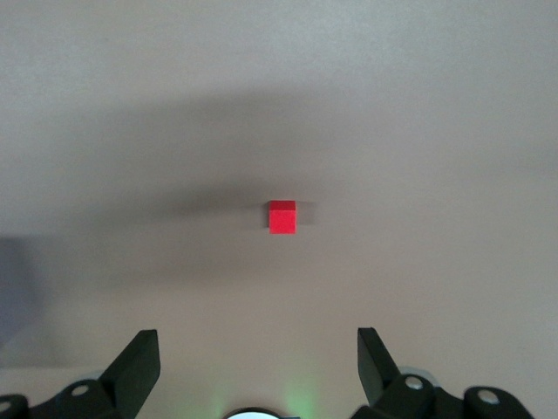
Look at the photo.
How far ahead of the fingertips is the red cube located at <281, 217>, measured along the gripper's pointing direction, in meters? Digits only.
0.286
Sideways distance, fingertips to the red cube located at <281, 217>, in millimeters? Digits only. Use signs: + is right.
14
